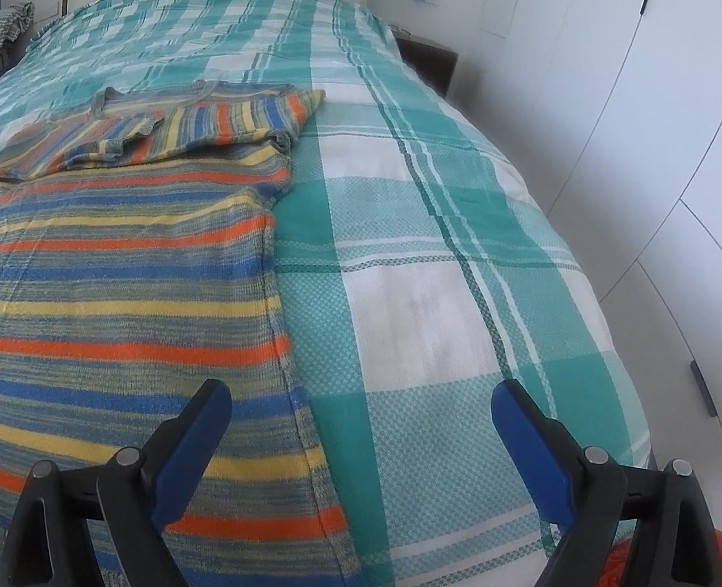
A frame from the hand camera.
Say the depth of the point at x=214, y=14.
Options: 878 mm | 1594 mm
878 mm
distance from camera to the point at x=380, y=505?
Options: 70 mm | 125 mm
125 mm
The point at x=368, y=310 is how far from the camera?
Options: 182 mm | 92 mm
182 mm
